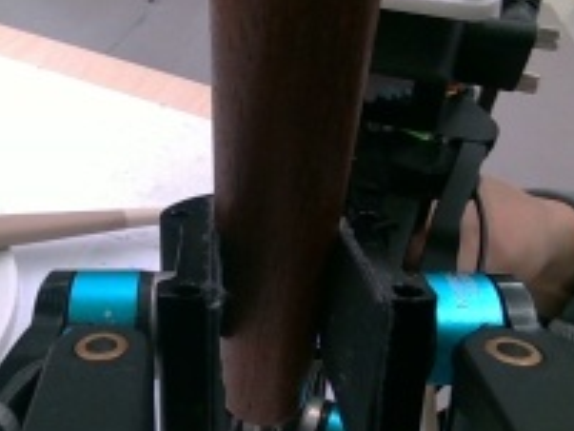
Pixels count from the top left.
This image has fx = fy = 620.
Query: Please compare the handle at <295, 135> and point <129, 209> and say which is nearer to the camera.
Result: the handle at <295, 135>
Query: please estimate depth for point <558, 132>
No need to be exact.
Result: 94 inches
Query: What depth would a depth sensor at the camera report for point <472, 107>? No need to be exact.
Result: 9 inches
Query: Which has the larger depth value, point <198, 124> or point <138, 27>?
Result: point <138, 27>
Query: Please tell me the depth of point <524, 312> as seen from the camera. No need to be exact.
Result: 3 inches
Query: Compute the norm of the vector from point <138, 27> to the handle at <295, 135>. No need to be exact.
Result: 91 inches
